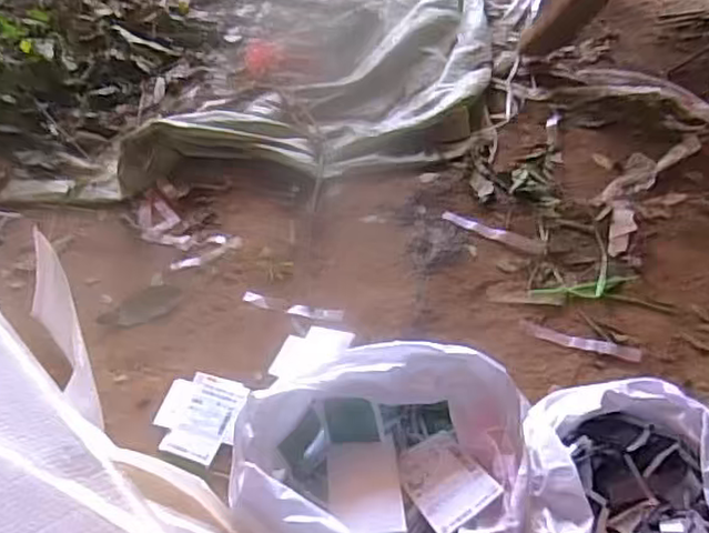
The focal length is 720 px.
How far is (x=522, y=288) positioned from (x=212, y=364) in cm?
50.3

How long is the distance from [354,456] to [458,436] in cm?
11.9

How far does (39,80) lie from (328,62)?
0.622 metres

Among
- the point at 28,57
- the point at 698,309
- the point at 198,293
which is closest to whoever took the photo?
the point at 698,309

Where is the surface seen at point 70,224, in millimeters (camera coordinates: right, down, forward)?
(-533, -78, 1343)

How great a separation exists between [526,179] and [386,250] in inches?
11.79

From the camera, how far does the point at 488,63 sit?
1499 mm

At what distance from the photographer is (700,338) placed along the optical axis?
1.066m

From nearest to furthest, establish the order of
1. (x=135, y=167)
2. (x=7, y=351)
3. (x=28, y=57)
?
(x=7, y=351) → (x=135, y=167) → (x=28, y=57)

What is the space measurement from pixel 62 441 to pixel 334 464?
31.0 cm

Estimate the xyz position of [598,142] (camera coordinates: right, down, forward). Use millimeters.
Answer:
(449, -227, 1329)

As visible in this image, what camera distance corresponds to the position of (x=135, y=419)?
104.9cm

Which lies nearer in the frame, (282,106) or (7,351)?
(7,351)

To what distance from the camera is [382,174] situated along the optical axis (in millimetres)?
1312

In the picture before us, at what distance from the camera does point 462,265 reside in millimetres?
1163

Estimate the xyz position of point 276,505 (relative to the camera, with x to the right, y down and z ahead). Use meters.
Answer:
(-0.074, 0.227, 0.681)

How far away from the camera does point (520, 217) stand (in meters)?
1.242

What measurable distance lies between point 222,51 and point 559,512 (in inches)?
50.88

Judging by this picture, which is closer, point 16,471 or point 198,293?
point 16,471

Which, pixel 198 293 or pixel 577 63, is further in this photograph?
pixel 577 63

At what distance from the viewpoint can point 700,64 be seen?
143.3 centimetres

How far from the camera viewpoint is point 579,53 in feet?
5.011

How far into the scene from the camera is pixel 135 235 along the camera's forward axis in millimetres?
1310
